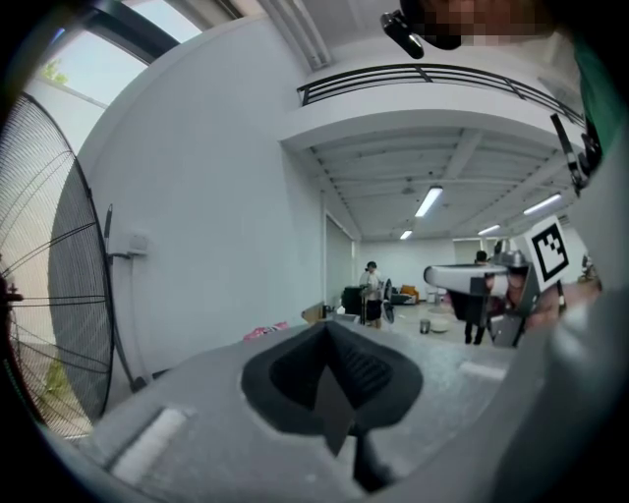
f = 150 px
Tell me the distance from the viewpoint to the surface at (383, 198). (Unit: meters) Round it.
Around 2.86 meters
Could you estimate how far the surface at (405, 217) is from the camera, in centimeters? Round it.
Around 376 centimeters
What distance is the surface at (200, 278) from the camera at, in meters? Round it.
Around 0.61 meters
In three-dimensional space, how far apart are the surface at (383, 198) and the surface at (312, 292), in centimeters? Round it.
Around 237 centimeters
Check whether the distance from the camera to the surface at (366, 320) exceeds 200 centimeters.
Yes
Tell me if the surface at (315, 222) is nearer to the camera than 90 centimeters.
No
